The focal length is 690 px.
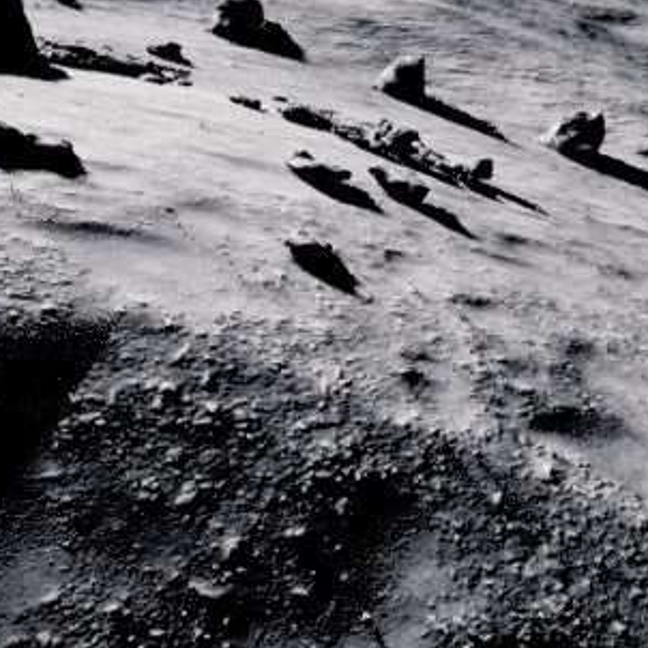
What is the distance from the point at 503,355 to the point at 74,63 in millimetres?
14053

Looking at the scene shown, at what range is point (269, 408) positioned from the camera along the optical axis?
432cm

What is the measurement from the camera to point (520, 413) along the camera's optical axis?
543 centimetres

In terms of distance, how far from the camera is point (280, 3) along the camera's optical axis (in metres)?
49.3

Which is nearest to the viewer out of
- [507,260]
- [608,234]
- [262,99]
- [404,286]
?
[404,286]

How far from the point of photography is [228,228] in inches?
260

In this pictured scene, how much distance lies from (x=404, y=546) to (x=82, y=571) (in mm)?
1725

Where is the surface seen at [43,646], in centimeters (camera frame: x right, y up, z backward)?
(-119, -135, -298)

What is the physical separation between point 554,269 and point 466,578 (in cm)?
698

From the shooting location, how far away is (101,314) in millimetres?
4361

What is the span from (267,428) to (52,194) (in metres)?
3.14

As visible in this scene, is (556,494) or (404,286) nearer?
(556,494)

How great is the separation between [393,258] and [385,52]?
39448 millimetres

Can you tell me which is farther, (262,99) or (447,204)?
(262,99)

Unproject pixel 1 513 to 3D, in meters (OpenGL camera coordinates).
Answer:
(-1.55, -0.89, -3.28)

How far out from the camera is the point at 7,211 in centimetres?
517

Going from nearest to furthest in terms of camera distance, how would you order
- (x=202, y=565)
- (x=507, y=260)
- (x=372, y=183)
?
(x=202, y=565) → (x=507, y=260) → (x=372, y=183)

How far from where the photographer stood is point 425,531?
161 inches

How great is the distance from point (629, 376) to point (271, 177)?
4924mm

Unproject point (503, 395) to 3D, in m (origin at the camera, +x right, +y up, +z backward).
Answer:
(1.39, -0.54, -5.57)

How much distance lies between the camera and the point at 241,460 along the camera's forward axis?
399 cm

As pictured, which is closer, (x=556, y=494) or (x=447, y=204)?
(x=556, y=494)

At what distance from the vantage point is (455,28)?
181ft
